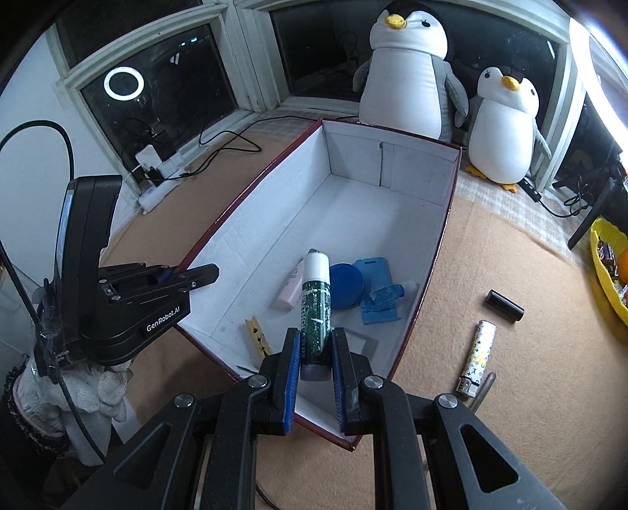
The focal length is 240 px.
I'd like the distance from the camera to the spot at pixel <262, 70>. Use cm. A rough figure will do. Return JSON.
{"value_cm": 47}

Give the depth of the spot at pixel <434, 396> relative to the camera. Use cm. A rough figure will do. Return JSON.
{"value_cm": 19}

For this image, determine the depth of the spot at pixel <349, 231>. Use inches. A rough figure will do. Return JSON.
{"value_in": 12}

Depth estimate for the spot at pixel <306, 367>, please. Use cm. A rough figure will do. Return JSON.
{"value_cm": 11}

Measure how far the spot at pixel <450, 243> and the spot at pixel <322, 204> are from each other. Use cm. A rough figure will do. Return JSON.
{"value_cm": 18}

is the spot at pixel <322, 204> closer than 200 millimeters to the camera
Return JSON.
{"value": false}

